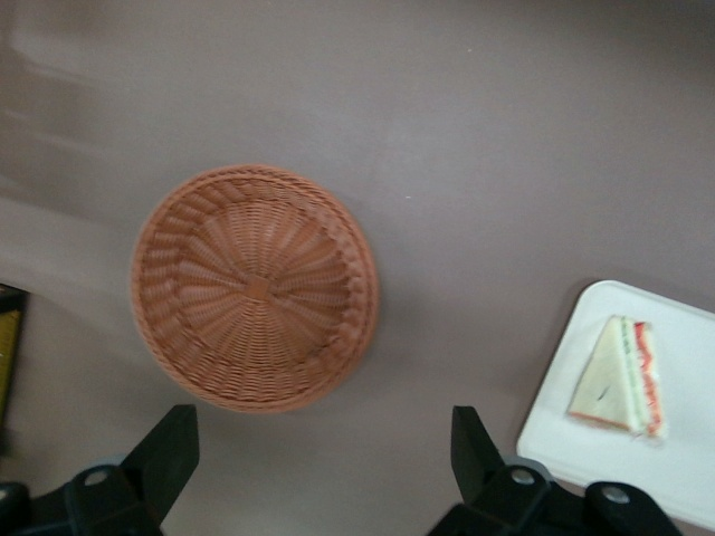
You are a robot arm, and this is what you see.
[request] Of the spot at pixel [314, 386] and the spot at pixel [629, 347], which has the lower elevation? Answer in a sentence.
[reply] Of the spot at pixel [314, 386] and the spot at pixel [629, 347], the spot at pixel [629, 347] is lower.
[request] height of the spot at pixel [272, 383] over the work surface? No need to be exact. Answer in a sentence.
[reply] The spot at pixel [272, 383] is 3 cm above the work surface.
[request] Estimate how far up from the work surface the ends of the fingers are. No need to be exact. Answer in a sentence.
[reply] The fingertips are 39 cm off the work surface.
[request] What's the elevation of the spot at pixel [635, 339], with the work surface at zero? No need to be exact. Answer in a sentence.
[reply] The spot at pixel [635, 339] is 2 cm above the work surface.
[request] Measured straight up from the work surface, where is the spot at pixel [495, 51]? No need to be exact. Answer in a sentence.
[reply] Relative to the work surface, the height of the spot at pixel [495, 51] is 0 cm.
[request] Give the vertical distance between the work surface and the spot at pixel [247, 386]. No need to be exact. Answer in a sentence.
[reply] Relative to the work surface, the height of the spot at pixel [247, 386] is 4 cm.
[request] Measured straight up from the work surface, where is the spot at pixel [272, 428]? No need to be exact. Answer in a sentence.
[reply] Relative to the work surface, the height of the spot at pixel [272, 428] is 0 cm.
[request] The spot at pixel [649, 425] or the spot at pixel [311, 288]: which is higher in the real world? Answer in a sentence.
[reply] Of the spot at pixel [649, 425] and the spot at pixel [311, 288], the spot at pixel [649, 425] is higher.
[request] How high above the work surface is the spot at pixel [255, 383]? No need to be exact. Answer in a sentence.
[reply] Relative to the work surface, the height of the spot at pixel [255, 383] is 3 cm.
